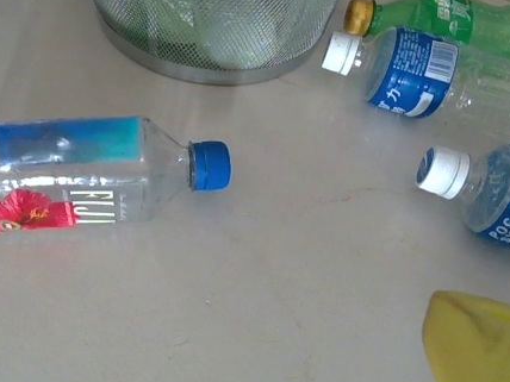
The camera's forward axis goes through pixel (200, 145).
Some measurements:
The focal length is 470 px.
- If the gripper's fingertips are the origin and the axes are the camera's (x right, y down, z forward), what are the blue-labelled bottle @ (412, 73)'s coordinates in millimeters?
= [150, -85, 237]
